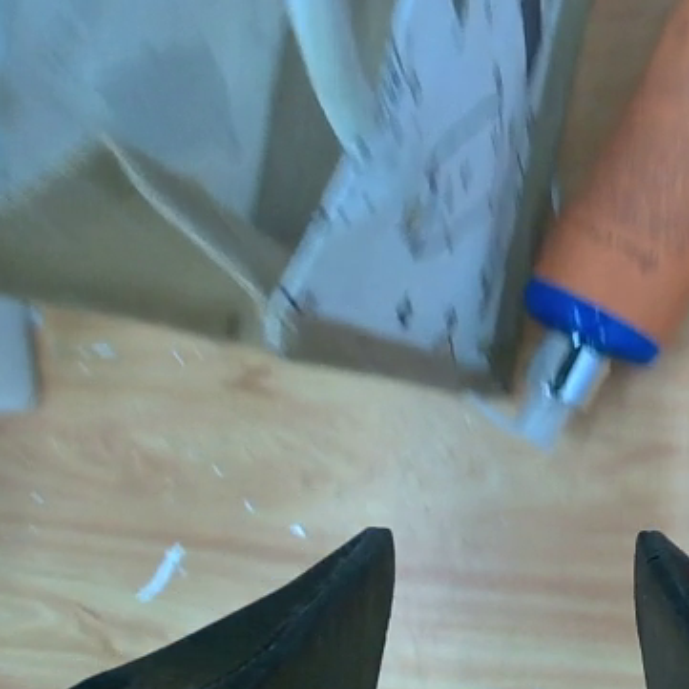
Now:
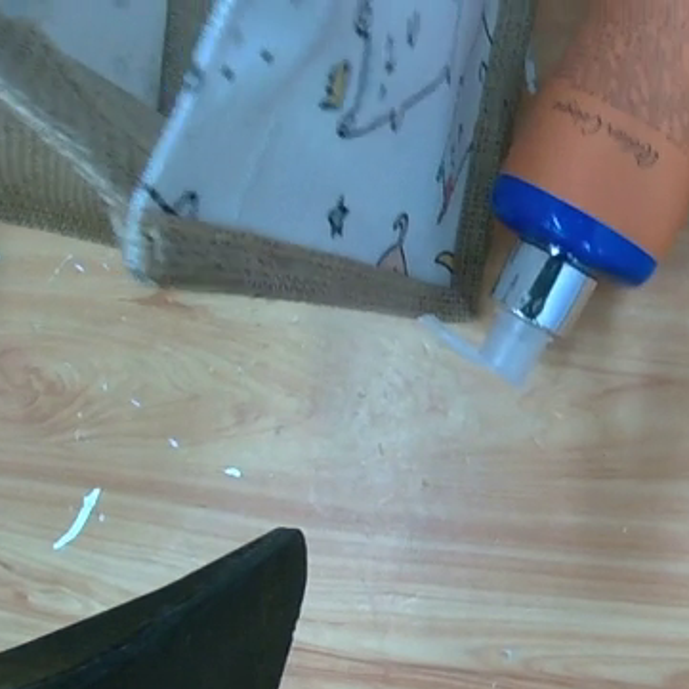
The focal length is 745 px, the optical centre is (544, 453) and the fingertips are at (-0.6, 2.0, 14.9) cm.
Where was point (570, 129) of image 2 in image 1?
[587, 242]
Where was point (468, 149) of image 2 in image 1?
[504, 260]
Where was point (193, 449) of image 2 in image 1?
[264, 510]
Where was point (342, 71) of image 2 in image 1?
[416, 209]
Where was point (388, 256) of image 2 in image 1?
[441, 346]
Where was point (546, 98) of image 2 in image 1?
[568, 219]
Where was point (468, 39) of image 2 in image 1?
[505, 175]
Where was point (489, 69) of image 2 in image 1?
[522, 198]
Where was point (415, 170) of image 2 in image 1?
[463, 278]
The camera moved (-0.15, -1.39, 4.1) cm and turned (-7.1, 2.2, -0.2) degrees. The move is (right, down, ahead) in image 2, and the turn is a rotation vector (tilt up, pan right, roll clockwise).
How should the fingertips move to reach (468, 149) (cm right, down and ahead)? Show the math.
Same point in image 1: (504, 260)
Lens distortion: small
Corrected for the turn = (504, 260) rotated by (7.1, -2.2, 0.2) degrees = (474, 157)
Shift in y = 157 - 149 = 8 px, too small to triangulate
Estimated depth: about 24.2 cm
Right of the camera = (x - centre x) * depth / focal length = (468 - 544) * 24.2 / 745 = -2.5 cm
Down from the camera = (y - centre y) * depth / focal length = (149 - 453) * 24.2 / 745 = -9.9 cm
From the fingertips = (right, down, depth) - fingertips = (-2.5, -9.9, 24.2) - (-0.6, 2.0, 14.9) = (-1.9, -11.9, 9.3) cm
Would the fingertips close on that exact spot? no
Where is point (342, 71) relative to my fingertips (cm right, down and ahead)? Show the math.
Same point in image 1: (416, 209)
Lens distortion: small
Corrected for the turn = (416, 209) rotated by (7.1, -2.2, 0.2) degrees = (380, 99)
Shift in x = 380 - 342 = 38 px
Pixels from centre = 380 - 544 = -164 px
Depth = (focal length * move right - pixels from centre * move ahead) / shift = (745 * (-0.15) - (-164) * 4.1) / 38 = (-111.75 - (-672.4)) / 38 = 560.65 / 38 = 14.8 cm
Right of the camera = (x - centre x) * depth / focal length = (342 - 544) * 14.8 / 745 = -4.0 cm
Down from the camera = (y - centre y) * depth / focal length = (71 - 453) * 14.8 / 745 = -7.6 cm
From the fingertips = (right, down, depth) - fingertips = (-4.0, -7.6, 14.8) - (-0.6, 2.0, 14.9) = (-3.4, -9.6, -0.1) cm
Would the fingertips close on that exact spot? no
